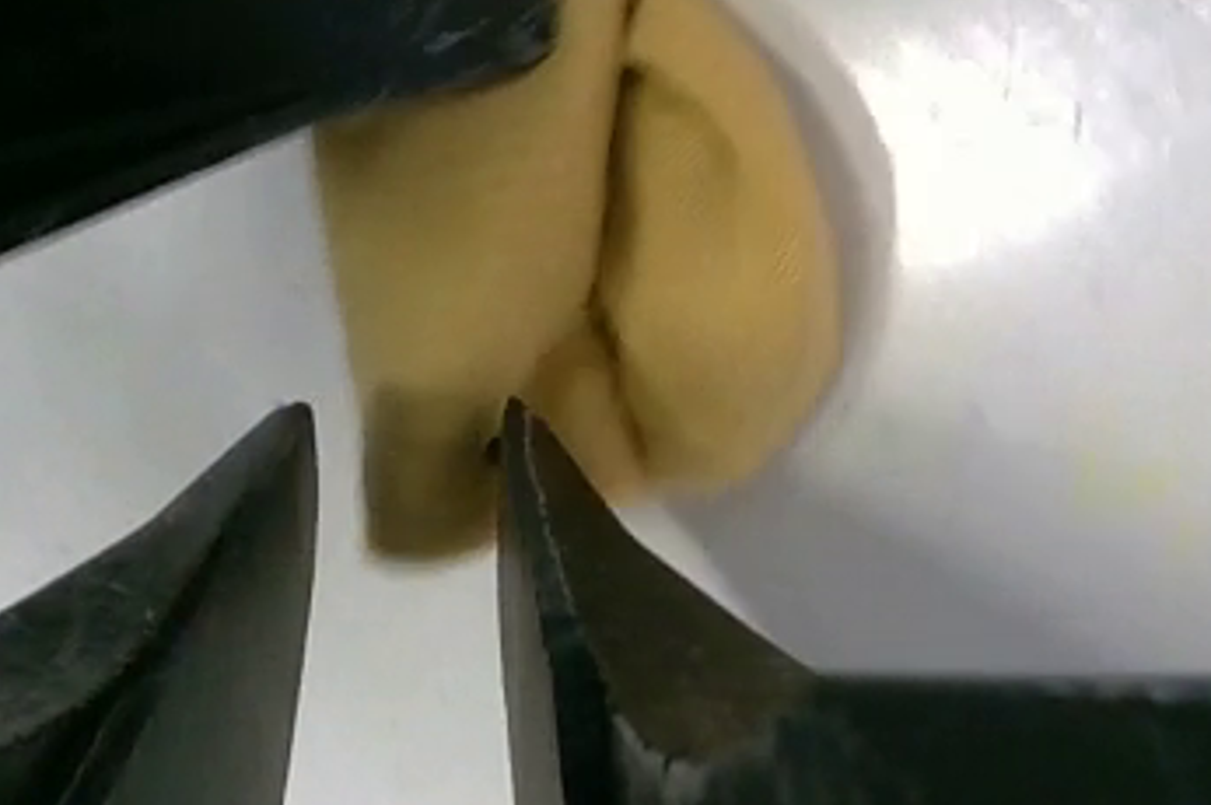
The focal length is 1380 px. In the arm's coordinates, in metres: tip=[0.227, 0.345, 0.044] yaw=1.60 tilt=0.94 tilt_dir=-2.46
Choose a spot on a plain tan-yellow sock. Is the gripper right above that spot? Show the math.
Plain tan-yellow sock: pixel (589, 239)
Going straight down, the gripper lands at: (446, 432)
Offset right in the image ≈ 0.011 m
Offset up in the image ≈ 0.021 m
Image right, in the arm's axes = (cos(yaw), sin(yaw)) = (cos(1.60), sin(1.60)) = (-0.029, 1.000)
Image up, in the arm's axes = (-sin(yaw), cos(yaw)) = (-1.000, -0.029)
Move = offset right * image right + offset up * image up = 0.011 * (-0.029, 1.000) + 0.021 * (-1.000, -0.029) = (-0.021, 0.010) m
Goal = tip + move = (0.227, 0.345) + (-0.021, 0.010) = (0.206, 0.355) m
Distance to move = sqrt((-0.021)^2 + 0.010^2) = 0.023 m
Lined up (within 0.02 m)? 0.023 >= 0.02, so no
